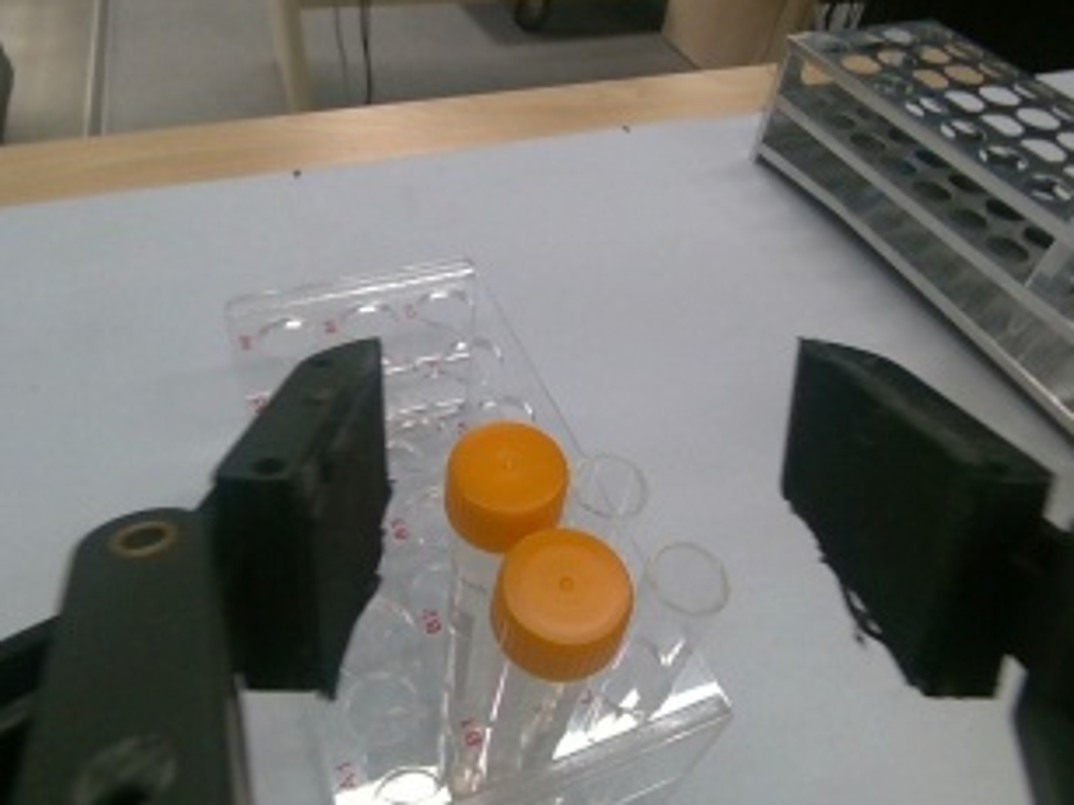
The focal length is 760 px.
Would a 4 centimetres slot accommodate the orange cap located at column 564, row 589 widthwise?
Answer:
yes
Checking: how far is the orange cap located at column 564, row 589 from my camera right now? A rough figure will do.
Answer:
Maybe 11 centimetres.
